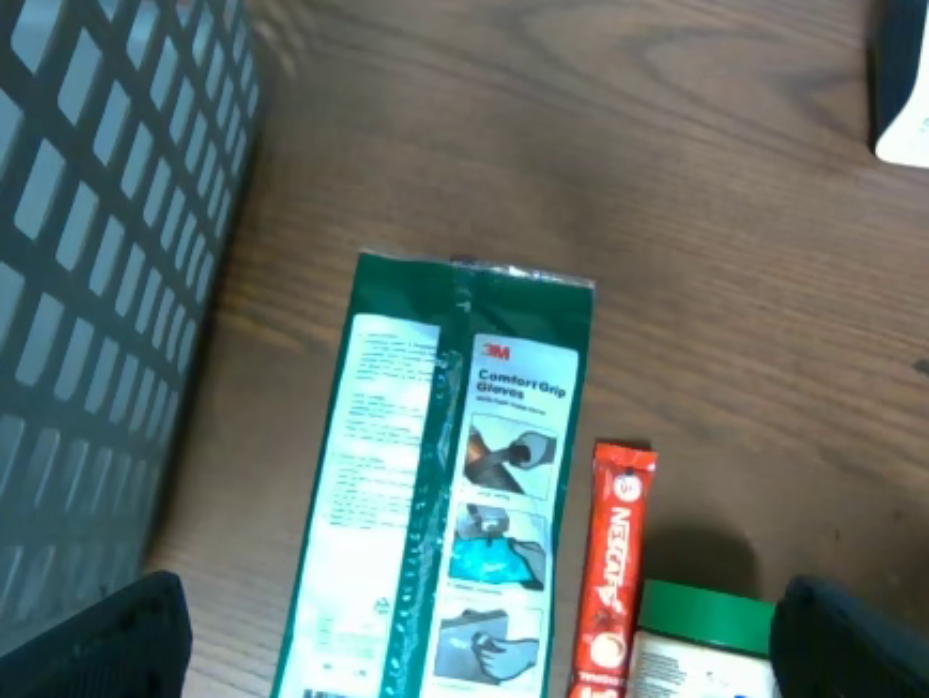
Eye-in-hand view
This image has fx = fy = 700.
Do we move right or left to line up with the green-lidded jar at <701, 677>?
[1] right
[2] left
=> 1
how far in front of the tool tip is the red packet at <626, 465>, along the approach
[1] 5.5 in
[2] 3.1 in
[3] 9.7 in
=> 3
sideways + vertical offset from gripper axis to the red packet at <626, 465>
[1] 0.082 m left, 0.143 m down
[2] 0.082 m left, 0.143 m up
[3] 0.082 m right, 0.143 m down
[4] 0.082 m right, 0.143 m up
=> 3
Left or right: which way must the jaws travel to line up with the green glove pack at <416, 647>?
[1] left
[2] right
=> 1
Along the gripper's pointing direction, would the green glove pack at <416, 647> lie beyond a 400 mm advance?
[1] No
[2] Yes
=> 1
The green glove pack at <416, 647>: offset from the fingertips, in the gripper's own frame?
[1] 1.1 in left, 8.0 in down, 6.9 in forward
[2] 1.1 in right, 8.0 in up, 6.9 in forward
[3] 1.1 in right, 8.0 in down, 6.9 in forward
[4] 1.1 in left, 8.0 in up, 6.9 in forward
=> 1
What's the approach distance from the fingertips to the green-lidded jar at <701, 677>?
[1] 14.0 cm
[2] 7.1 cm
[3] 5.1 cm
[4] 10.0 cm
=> 1
